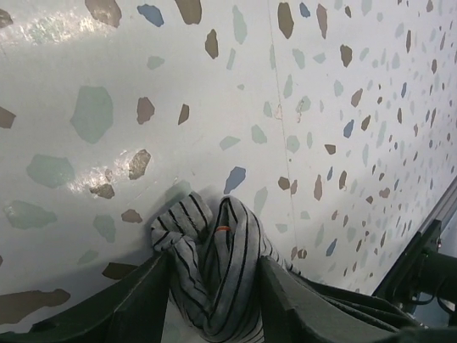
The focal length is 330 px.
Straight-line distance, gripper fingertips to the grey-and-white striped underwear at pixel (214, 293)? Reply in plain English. The gap between the jaw tips and the grey-and-white striped underwear at pixel (214, 293) is about 14 mm.
